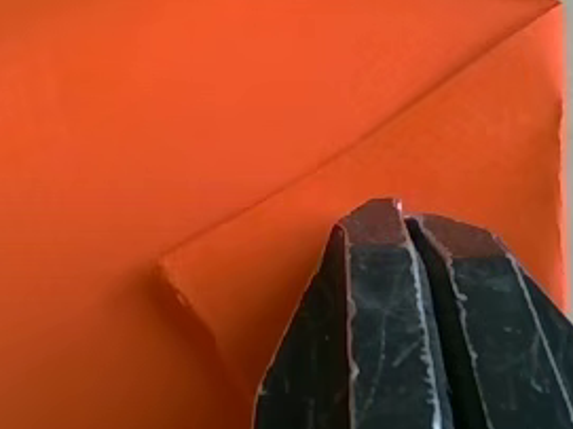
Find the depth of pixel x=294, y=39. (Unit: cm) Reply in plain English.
I'd estimate 12.1 centimetres.
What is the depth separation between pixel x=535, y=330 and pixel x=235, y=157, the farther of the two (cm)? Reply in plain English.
Pixel x=235, y=157 is farther by 4.3 centimetres.
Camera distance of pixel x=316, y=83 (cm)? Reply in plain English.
11.8 centimetres.
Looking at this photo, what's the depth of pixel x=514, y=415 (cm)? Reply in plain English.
It's about 6.3 centimetres away.
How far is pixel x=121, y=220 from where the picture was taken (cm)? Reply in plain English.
Around 11.0 centimetres.
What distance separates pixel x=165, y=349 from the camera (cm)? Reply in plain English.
Roughly 10.2 centimetres from the viewpoint.
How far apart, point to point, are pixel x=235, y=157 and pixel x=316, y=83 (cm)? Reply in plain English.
About 1.6 centimetres.
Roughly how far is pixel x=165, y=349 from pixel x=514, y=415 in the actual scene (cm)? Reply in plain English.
I get 5.0 centimetres.
